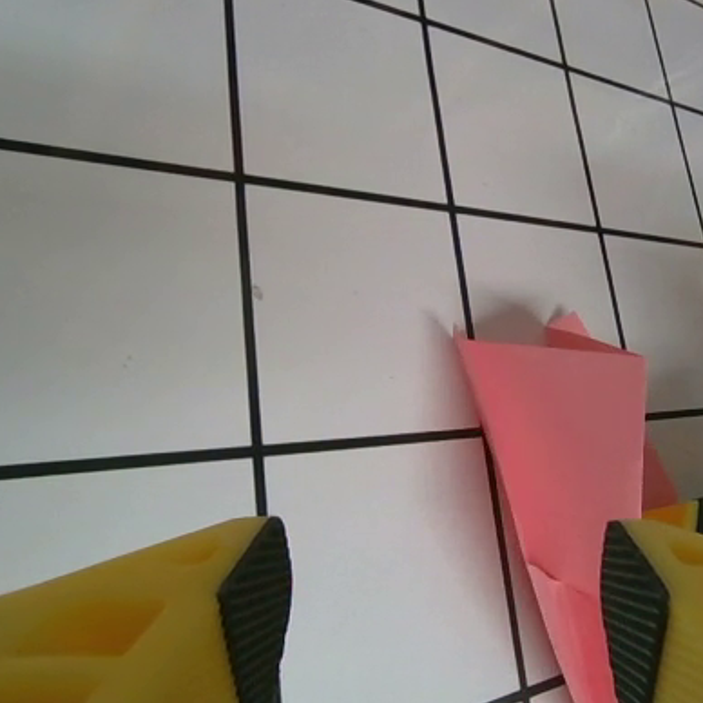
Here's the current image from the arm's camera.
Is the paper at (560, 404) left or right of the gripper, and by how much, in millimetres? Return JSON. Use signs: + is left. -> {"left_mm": -48}
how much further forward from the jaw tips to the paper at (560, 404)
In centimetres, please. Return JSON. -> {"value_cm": 16.7}
